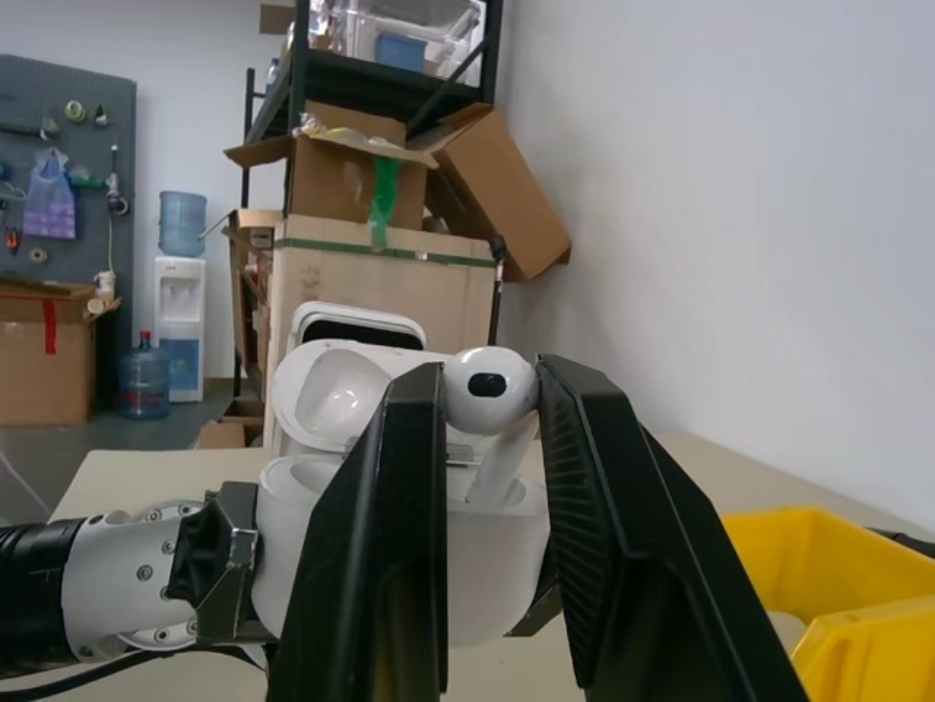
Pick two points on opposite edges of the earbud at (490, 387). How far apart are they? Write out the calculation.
Real size ~ 1.5 cm
Endpoints: (490, 347), (490, 435)
Apparent size = 435 - 347 = 88 px
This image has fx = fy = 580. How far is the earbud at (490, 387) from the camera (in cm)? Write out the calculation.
Distance = focal length * real size / apparent size = 580 * 1.5 / 88 = 9.9 cm
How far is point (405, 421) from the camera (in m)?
0.073
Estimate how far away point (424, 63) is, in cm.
136.3
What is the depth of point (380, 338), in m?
0.206
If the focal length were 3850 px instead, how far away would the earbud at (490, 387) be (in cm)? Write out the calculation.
Distance = focal length * real size / apparent size = 3850 * 1.5 / 88 = 65.6 cm
